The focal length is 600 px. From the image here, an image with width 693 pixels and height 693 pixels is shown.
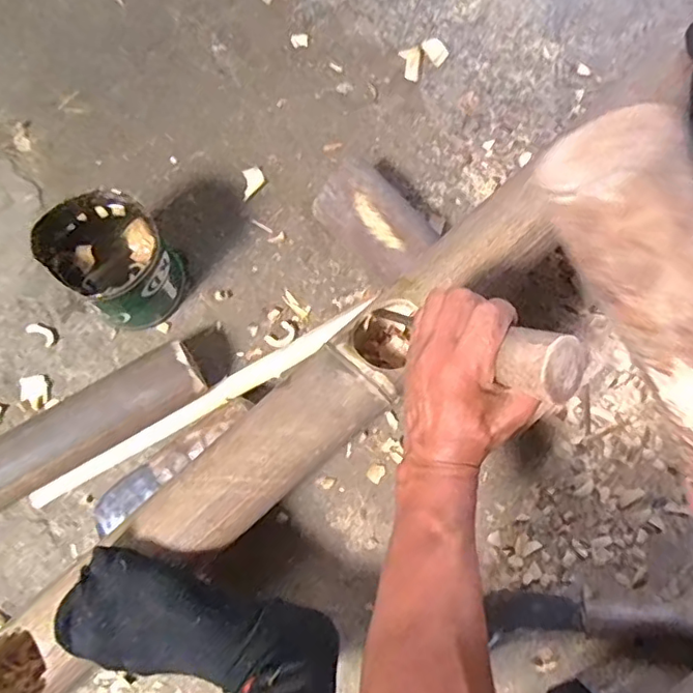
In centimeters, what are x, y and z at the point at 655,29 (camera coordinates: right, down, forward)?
(34.5, -35.4, 67.0)

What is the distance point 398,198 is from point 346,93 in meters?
0.160

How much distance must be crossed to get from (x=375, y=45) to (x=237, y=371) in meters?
0.401

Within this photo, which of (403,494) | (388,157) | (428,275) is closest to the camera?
(403,494)

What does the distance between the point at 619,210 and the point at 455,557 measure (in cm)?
25.4

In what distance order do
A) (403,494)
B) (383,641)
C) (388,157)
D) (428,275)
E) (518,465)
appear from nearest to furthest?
1. (383,641)
2. (403,494)
3. (428,275)
4. (518,465)
5. (388,157)

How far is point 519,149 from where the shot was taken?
2.150 feet

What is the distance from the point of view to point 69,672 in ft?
1.548

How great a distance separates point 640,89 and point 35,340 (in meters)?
0.628

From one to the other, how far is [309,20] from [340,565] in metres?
0.595

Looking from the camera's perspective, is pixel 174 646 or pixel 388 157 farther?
pixel 388 157

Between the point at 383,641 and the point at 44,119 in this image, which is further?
the point at 44,119

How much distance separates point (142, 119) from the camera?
66.4 cm

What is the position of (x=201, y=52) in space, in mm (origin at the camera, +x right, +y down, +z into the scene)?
(-165, -335, 687)

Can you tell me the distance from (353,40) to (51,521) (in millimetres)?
607

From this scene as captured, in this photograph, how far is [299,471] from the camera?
19.87 inches

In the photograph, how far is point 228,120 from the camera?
66.9 cm

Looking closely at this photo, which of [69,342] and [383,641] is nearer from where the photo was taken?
[383,641]

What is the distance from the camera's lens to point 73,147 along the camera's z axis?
658 mm

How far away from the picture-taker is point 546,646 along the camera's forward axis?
0.562 metres

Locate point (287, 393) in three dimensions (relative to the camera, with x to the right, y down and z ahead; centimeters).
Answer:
(-5.0, 4.0, 50.9)

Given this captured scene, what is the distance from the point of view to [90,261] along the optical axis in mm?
548

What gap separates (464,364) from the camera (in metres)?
0.389
